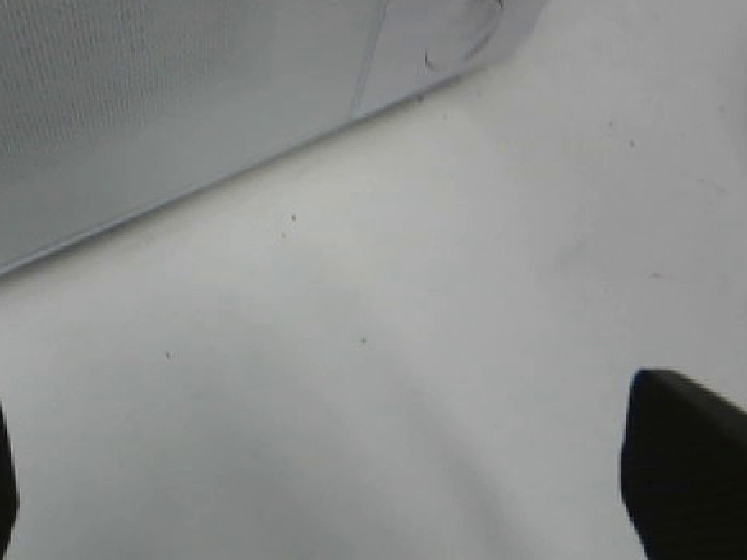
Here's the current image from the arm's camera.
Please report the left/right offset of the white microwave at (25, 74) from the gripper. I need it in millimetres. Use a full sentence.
The lateral offset of the white microwave at (25, 74) from the gripper fingertips is 72 millimetres to the left.
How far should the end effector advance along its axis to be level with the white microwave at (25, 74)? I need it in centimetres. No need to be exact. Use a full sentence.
Measured along the approach axis, the fingertips are short of the white microwave at (25, 74) by 11 centimetres.
